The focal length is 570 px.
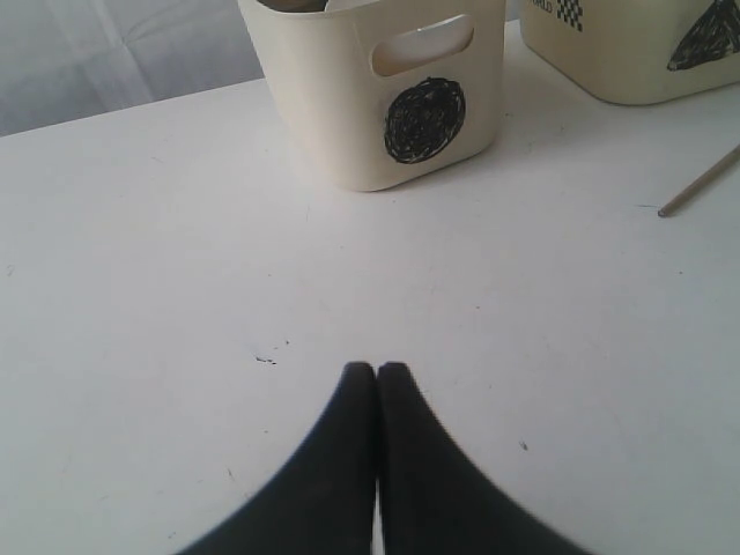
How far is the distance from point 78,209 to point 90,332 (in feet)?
0.592

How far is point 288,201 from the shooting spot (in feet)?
1.528

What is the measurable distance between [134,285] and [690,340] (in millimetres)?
351

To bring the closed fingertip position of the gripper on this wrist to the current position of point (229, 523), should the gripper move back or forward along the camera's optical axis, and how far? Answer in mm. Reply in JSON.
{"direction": "back", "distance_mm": 54}

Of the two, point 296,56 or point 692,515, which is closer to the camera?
point 692,515

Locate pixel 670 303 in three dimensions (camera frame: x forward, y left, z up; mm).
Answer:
(314, -165, -28)

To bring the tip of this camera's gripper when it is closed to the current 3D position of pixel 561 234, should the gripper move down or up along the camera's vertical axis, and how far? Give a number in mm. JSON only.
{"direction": "up", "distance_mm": 43}

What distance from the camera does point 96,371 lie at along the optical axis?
345 millimetres

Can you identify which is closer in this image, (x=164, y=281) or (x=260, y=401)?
(x=260, y=401)

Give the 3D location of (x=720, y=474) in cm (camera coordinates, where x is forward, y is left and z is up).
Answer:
(23.6, -14.5, -9.2)

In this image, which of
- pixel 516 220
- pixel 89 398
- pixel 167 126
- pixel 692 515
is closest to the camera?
pixel 692 515

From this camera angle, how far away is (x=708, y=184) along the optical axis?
1.284 feet

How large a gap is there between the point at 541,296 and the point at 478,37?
7.40 inches

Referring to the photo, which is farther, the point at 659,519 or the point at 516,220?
the point at 516,220

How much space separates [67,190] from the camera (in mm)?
546

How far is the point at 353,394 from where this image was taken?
100 mm

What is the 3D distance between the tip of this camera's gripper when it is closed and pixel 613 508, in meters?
0.166

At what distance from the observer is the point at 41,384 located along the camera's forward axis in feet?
1.129

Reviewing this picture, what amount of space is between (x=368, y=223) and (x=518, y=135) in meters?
0.163

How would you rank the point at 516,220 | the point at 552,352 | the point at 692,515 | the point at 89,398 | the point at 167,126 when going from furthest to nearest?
the point at 167,126, the point at 516,220, the point at 89,398, the point at 552,352, the point at 692,515

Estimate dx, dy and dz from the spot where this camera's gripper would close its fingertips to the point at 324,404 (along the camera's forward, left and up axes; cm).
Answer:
(17.9, 2.5, -4.8)

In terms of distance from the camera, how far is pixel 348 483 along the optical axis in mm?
74

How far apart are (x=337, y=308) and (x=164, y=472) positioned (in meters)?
0.130

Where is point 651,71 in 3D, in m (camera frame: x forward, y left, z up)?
(0.456, -0.224, 0.143)

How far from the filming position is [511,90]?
55.6 cm

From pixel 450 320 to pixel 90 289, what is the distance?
0.261 metres

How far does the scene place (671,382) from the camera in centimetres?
27.5
